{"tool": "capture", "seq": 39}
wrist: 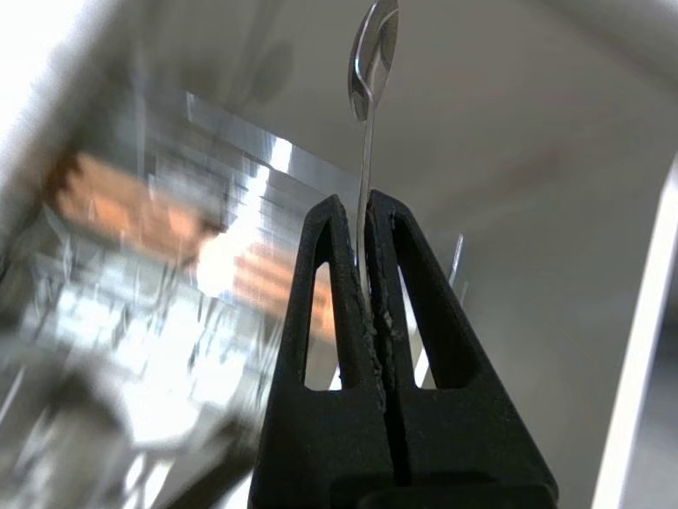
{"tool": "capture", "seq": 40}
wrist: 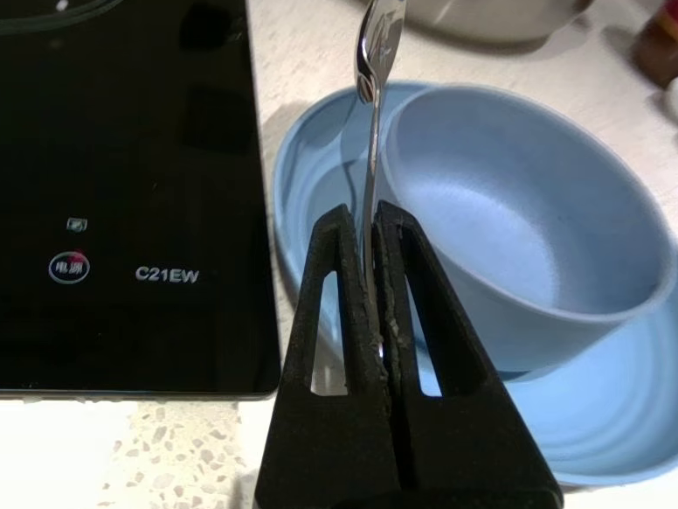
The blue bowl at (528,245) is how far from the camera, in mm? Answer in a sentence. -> Relative to the camera, the blue bowl at (528,245) sits at a depth of 265 millimeters.
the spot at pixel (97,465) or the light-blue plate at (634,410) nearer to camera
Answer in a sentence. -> Of the spot at pixel (97,465) and the light-blue plate at (634,410), the one in front from the camera's view is the spot at pixel (97,465).
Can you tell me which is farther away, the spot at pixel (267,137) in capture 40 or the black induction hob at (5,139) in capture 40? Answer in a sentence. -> Checking the spot at pixel (267,137) in capture 40 against the black induction hob at (5,139) in capture 40, the farther from the camera turns out to be the spot at pixel (267,137) in capture 40.
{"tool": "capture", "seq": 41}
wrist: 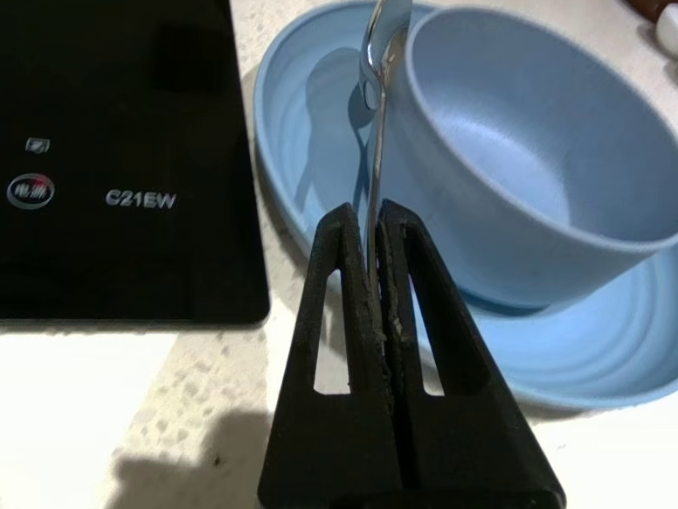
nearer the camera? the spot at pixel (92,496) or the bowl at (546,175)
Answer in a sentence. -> Of the bowl at (546,175) and the spot at pixel (92,496), the one nearer the lens is the spot at pixel (92,496).
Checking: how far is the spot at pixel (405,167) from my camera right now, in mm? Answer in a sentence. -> The camera's distance to the spot at pixel (405,167) comes out to 178 millimeters.
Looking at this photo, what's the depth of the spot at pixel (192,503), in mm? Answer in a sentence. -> Seen from the camera, the spot at pixel (192,503) lies at a depth of 139 millimeters.
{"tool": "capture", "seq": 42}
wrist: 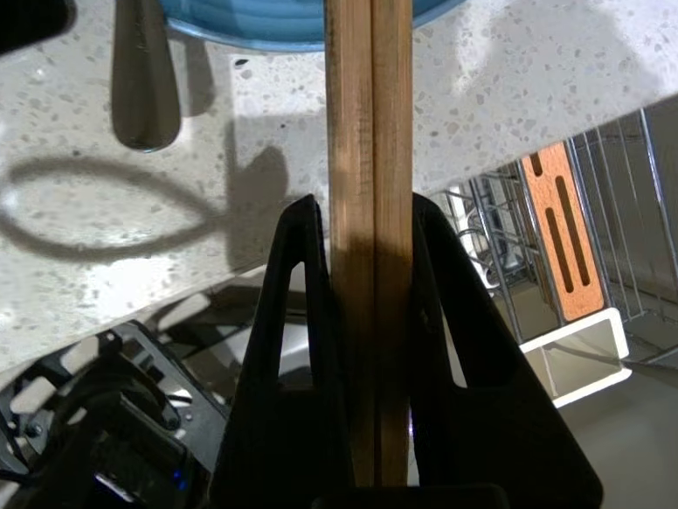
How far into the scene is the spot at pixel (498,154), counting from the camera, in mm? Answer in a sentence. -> The camera is separated from the spot at pixel (498,154) by 227 millimeters.
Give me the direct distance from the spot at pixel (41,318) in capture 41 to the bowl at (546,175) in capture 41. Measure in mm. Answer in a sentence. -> The 3D distance between the spot at pixel (41,318) in capture 41 and the bowl at (546,175) in capture 41 comes to 208 millimeters.
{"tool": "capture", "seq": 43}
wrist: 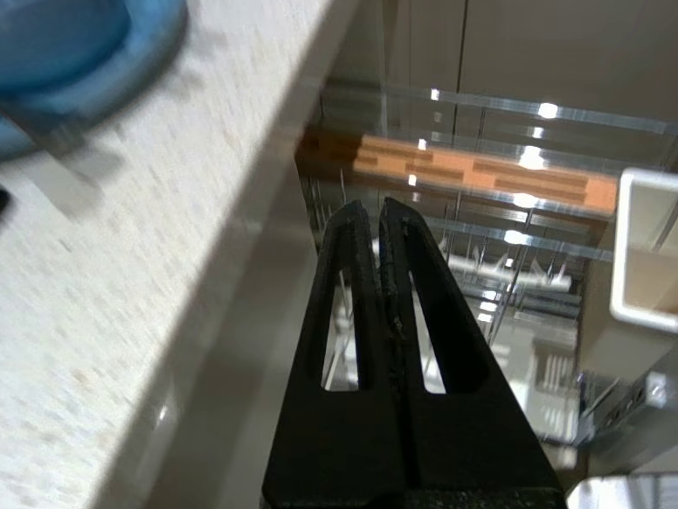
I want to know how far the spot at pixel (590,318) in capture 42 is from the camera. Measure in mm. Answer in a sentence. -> The camera's distance to the spot at pixel (590,318) in capture 42 comes out to 552 millimeters.
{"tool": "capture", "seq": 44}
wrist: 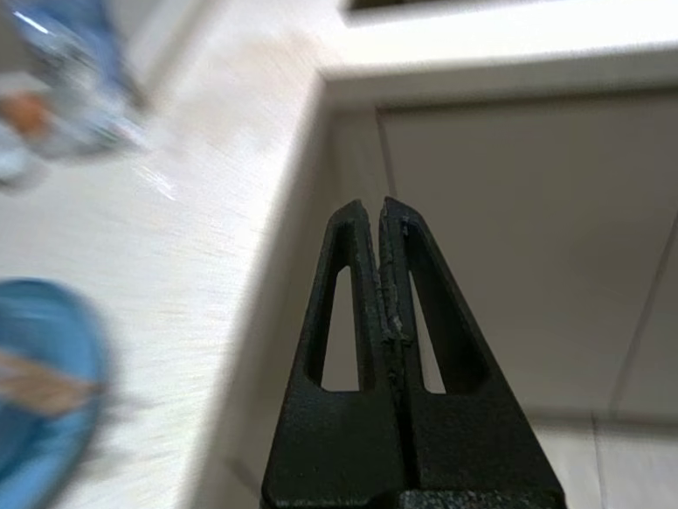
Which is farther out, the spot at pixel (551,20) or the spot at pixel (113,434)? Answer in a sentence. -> Of the spot at pixel (551,20) and the spot at pixel (113,434), the one sitting further away is the spot at pixel (551,20).
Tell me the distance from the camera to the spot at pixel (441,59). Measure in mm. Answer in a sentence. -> The z-distance from the camera to the spot at pixel (441,59) is 523 millimeters.
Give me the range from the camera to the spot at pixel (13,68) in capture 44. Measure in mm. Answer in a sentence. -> From the look of it, the spot at pixel (13,68) in capture 44 is 554 millimeters from the camera.
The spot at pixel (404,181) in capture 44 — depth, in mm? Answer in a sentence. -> The camera sees the spot at pixel (404,181) in capture 44 at a depth of 669 millimeters.
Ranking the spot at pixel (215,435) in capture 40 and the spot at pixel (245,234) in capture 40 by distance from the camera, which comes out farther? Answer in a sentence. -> Of the spot at pixel (215,435) in capture 40 and the spot at pixel (245,234) in capture 40, the one sitting further away is the spot at pixel (245,234) in capture 40.
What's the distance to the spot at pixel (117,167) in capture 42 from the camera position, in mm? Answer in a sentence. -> The distance between the lens and the spot at pixel (117,167) in capture 42 is 204 millimeters.
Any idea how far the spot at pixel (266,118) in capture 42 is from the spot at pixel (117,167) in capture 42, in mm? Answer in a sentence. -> Between the spot at pixel (266,118) in capture 42 and the spot at pixel (117,167) in capture 42, the distance is 58 millimeters.
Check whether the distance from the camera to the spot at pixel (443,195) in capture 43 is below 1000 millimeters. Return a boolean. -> True
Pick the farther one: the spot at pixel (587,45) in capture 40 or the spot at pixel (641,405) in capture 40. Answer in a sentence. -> Depth comparison of the spot at pixel (587,45) in capture 40 and the spot at pixel (641,405) in capture 40: the farther is the spot at pixel (587,45) in capture 40.
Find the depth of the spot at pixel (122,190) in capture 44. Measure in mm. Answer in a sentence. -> Relative to the camera, the spot at pixel (122,190) in capture 44 sits at a depth of 504 millimeters.
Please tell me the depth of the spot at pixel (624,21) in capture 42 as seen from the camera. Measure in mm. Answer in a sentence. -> The range from the camera to the spot at pixel (624,21) in capture 42 is 227 millimeters.
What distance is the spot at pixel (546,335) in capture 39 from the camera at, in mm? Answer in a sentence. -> The spot at pixel (546,335) in capture 39 appears at a camera distance of 433 millimeters.
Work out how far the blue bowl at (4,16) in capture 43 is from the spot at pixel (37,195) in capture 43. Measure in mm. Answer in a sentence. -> A straight line from the blue bowl at (4,16) in capture 43 to the spot at pixel (37,195) in capture 43 would be 79 millimeters long.
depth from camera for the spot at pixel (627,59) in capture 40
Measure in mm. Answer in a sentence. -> Seen from the camera, the spot at pixel (627,59) in capture 40 lies at a depth of 476 millimeters.
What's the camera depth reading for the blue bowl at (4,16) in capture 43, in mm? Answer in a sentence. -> The blue bowl at (4,16) in capture 43 appears at a camera distance of 239 millimeters.
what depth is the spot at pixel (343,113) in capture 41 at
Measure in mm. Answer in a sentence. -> The camera is separated from the spot at pixel (343,113) in capture 41 by 227 millimeters.
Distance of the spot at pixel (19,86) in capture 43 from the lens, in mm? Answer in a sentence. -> The camera sees the spot at pixel (19,86) in capture 43 at a depth of 263 millimeters.
